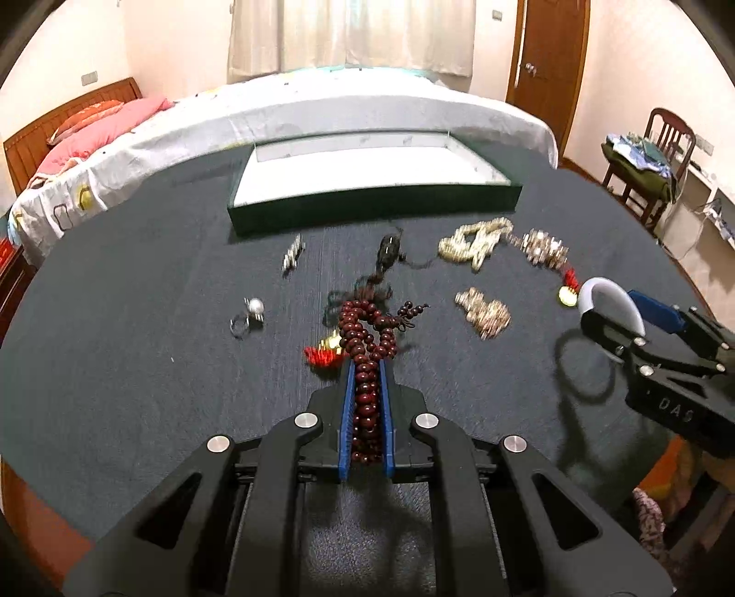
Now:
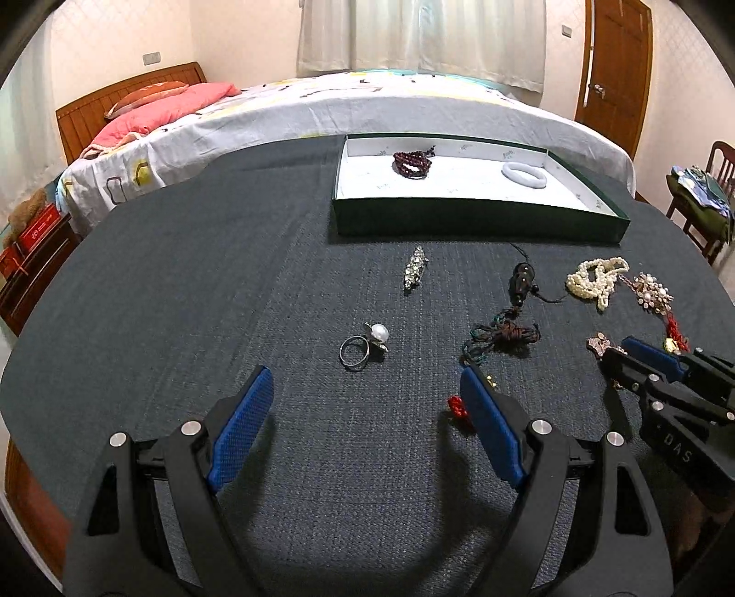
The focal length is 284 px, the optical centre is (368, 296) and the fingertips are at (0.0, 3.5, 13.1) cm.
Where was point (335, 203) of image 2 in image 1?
[229, 210]
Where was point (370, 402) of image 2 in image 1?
[251, 360]
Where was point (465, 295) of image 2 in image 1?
[335, 270]
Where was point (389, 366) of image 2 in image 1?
[267, 331]
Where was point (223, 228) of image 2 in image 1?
[150, 242]
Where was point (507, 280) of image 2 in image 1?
[376, 253]
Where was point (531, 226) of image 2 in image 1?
[413, 204]
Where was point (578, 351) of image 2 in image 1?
[444, 306]
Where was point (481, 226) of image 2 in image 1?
[358, 210]
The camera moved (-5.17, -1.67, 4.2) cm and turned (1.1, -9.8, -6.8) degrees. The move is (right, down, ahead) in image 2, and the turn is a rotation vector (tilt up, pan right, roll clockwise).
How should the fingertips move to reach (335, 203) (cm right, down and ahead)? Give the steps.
Match in image 1: (229, 210)
Lens distortion: too large to triangulate
Depth ≈ 20.8 cm
Right of the camera ≈ -2.5 cm
Down from the camera ≈ -7.1 cm
Offset = (right, down, depth) − fingertips = (-2.5, -7.1, 20.8) − (0.0, 3.5, 13.1) = (-2.5, -10.6, 7.7) cm
Between the fingers? no
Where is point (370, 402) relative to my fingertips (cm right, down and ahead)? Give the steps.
Match in image 1: (251, 360)
Lens distortion: too large to triangulate
Depth ≈ 13.7 cm
Right of the camera ≈ 0.1 cm
Down from the camera ≈ 5.4 cm
Offset = (right, down, depth) − fingertips = (0.1, 5.4, 13.7) − (0.0, 3.5, 13.1) = (0.1, 1.9, 0.6) cm
Between the fingers? no
